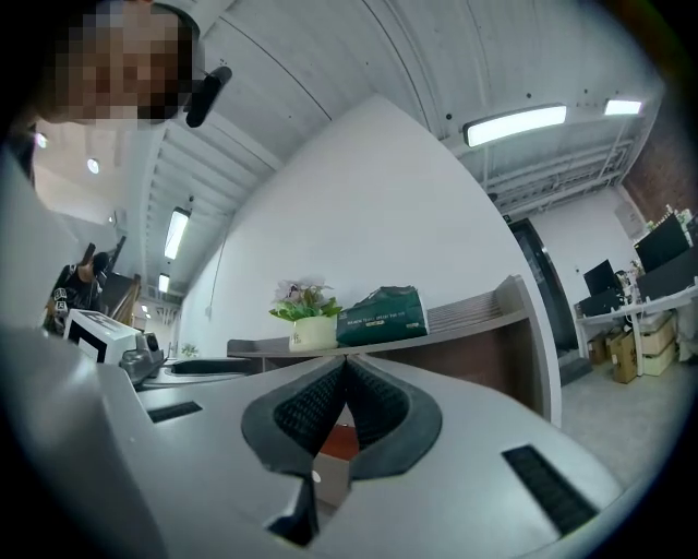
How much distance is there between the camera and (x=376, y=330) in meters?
0.271

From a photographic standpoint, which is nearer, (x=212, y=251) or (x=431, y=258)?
(x=431, y=258)

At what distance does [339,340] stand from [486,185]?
2.464m

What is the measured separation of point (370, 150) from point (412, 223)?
47.0 cm

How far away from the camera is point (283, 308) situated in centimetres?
37.7

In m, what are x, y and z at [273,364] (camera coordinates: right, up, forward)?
(-0.210, -0.242, 0.404)

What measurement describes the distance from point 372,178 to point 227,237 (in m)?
1.731

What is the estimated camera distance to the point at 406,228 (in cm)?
42.9

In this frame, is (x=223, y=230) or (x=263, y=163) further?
(x=223, y=230)

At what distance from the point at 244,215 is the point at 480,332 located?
180.6 centimetres

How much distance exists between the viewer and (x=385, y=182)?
51.9 centimetres

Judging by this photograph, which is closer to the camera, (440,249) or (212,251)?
(440,249)

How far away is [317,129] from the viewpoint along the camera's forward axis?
1124mm

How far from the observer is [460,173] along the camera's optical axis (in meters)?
0.378

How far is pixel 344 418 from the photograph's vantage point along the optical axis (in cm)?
35.8

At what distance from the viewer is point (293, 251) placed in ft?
2.252

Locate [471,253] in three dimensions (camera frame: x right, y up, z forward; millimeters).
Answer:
(274, 52, 319)
